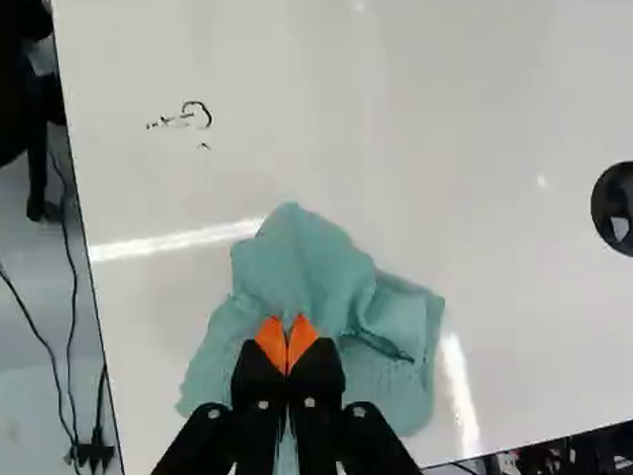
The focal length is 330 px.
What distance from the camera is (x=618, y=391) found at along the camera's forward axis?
298 mm

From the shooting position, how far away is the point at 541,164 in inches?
12.84

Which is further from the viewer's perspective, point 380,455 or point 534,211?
point 534,211

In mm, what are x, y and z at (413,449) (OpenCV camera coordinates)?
(85, 186, 273)

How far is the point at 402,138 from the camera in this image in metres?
0.317

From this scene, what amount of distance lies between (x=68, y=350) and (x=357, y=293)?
1.169 m

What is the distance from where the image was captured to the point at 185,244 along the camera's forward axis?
11.09 inches

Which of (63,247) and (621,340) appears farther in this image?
(63,247)

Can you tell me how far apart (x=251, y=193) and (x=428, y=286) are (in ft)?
0.588

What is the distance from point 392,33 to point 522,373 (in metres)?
0.334

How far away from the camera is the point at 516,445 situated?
28.2 cm

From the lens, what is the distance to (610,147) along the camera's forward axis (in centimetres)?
33.5

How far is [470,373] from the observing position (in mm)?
289

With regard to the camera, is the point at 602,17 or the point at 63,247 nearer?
the point at 602,17

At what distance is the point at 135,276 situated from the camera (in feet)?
0.892

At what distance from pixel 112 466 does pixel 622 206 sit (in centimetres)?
133.6

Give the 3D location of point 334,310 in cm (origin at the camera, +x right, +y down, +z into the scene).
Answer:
(1.0, 4.5, 19.4)

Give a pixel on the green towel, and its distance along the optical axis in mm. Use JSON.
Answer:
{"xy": [306, 261], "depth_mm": 205}
